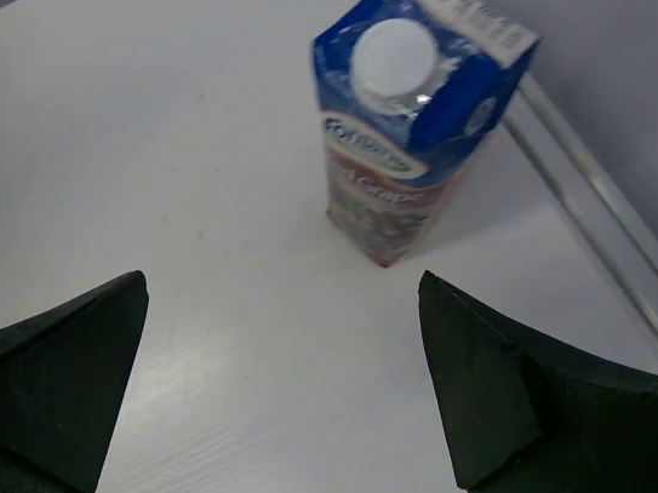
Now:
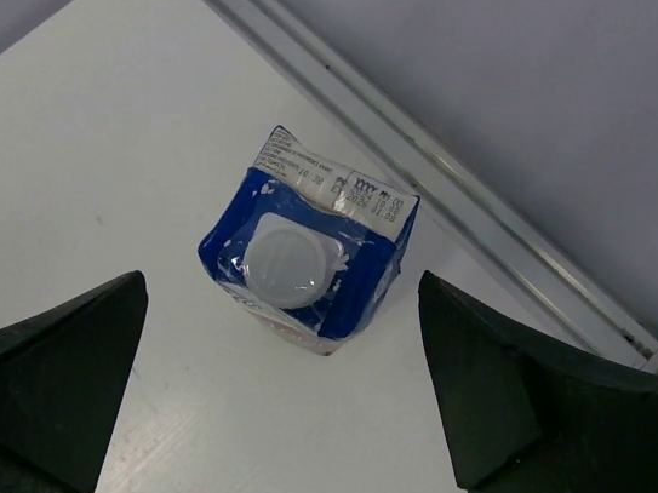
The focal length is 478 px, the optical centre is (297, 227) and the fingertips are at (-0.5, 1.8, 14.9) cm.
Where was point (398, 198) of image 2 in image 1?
[517, 30]
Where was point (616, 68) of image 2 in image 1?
out of view
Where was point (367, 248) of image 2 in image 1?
[477, 62]
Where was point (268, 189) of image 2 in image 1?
out of view
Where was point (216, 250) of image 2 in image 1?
[332, 36]
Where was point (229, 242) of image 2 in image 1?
[347, 29]
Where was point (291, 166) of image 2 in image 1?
out of view
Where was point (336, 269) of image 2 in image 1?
[444, 69]
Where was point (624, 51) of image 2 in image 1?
out of view
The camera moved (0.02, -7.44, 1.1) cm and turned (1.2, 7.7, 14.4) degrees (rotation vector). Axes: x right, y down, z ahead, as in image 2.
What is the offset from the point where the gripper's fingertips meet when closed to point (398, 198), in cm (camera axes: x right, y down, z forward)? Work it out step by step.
Same point in image 1: (517, 30)
Lens distortion: small
Corrected for the turn = (517, 30) rotated by (-1.2, -7.7, -14.4) degrees = (392, 12)
Disparity in y = 12 - 198 = -186 px
Pixels from centre = 12 - 227 = -215 px
Depth = (focal length × move down - pixels from centre × move ahead) / disparity = (478 × (-7.44) - (-215) × 1.1) / (-186) = (-3556.32 - (-236.5)) / (-186) = -3319.82 / (-186) = 17.8 cm
Right of the camera = (x - centre x) × depth / focal length = (398 - 297) × 17.8 / 478 = 3.8 cm
Down from the camera = (y - centre y) × depth / focal length = (198 - 227) × 17.8 / 478 = -1.1 cm
Offset = (right, down, depth) - fingertips = (3.8, -1.1, 17.8) - (-0.5, 1.8, 14.9) = (4.3, -2.9, 2.9) cm
Between the fingers? no
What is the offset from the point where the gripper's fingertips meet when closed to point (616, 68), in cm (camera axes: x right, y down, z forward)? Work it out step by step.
Same point in image 1: out of view, so can't triangulate
Depth ≈ 27.2 cm
Right of the camera ≈ 18.4 cm
Down from the camera ≈ -9.2 cm
Offset = (right, down, depth) - fingertips = (18.4, -9.2, 27.2) - (-0.5, 1.8, 14.9) = (18.9, -11.0, 12.3) cm
Between the fingers? no
